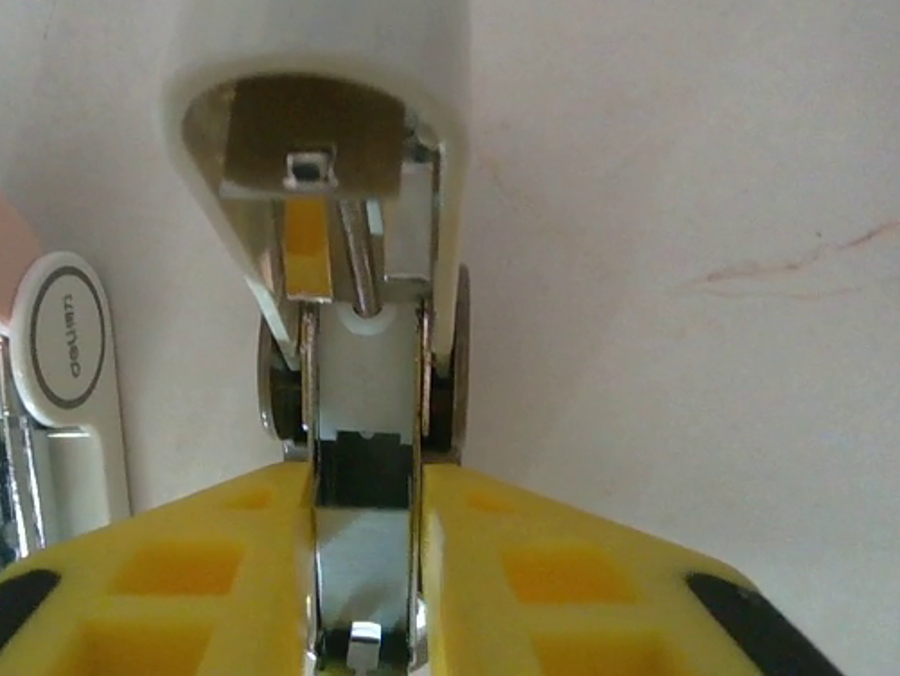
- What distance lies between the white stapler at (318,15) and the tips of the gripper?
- Roughly 2.7 inches.
